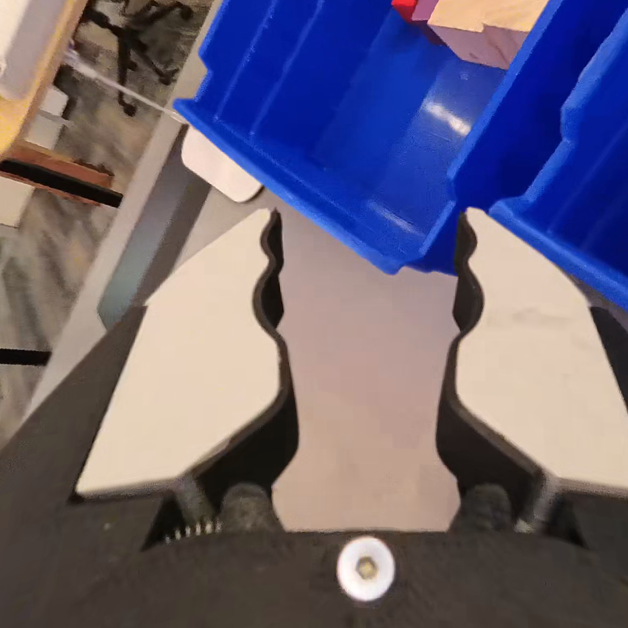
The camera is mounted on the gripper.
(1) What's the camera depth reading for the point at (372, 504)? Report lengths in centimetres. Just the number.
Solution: 25.8
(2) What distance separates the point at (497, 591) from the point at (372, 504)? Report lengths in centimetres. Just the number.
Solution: 22.0
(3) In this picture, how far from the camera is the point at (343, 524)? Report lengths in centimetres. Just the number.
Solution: 27.0
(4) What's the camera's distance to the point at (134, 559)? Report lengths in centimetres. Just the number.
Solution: 5.7
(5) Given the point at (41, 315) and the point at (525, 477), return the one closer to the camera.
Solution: point at (525, 477)
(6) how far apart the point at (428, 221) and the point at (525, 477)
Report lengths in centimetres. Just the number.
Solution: 20.8
